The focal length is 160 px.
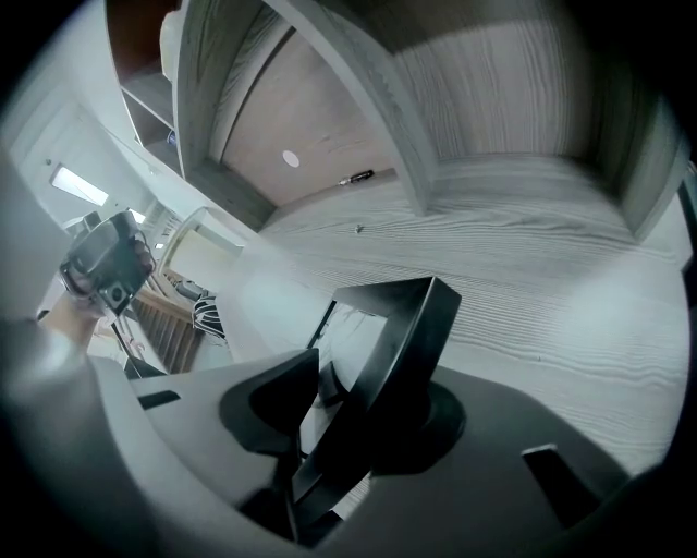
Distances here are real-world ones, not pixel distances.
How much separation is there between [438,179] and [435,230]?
9.7 cm

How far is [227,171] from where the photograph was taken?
0.465 metres

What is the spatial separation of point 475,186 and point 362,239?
16.1 cm

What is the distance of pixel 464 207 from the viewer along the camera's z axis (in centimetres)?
15.3

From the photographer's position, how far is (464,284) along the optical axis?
0.397 feet

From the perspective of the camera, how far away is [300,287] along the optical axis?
9.91 inches

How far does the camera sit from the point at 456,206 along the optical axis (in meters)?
0.159

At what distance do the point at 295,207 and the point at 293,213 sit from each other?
0.026 metres

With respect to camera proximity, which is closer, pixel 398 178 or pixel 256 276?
pixel 398 178

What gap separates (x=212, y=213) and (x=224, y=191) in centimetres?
109.1

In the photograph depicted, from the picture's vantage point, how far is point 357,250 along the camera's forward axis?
8.58 inches

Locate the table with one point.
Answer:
[543, 250]

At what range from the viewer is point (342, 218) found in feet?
0.924

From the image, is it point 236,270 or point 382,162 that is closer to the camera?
point 382,162

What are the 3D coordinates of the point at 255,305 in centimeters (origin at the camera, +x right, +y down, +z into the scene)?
(-19.1, 6.7, 31.4)

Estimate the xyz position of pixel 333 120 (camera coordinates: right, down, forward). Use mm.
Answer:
(-22, -264, 221)

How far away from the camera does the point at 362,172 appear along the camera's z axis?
311mm

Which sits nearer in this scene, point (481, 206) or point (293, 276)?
point (481, 206)
